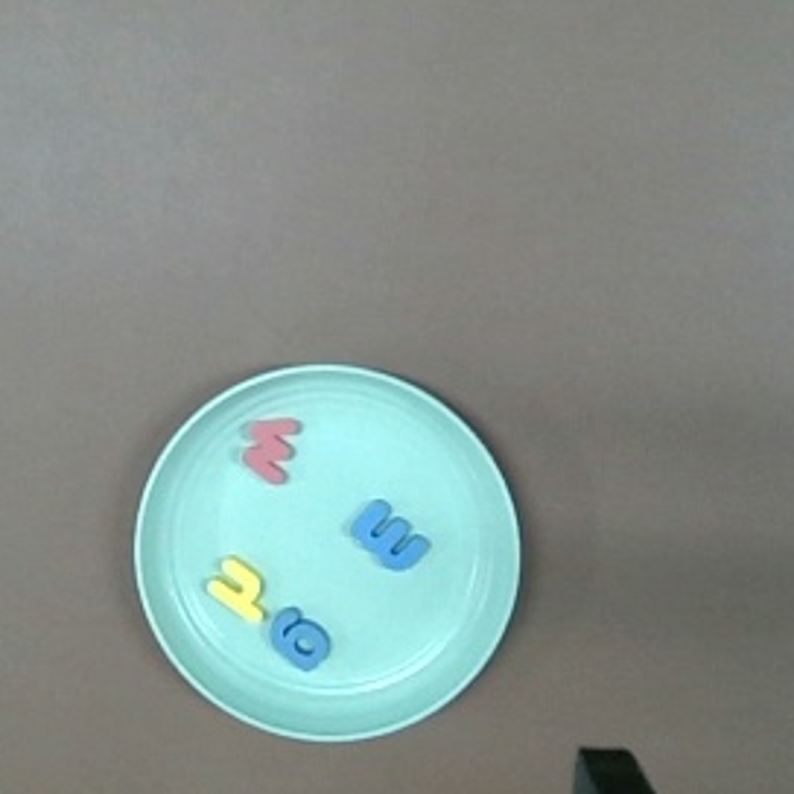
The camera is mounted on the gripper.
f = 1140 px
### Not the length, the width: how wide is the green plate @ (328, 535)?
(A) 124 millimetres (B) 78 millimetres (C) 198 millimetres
C

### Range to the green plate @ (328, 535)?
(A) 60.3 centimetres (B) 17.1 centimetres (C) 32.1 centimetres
A

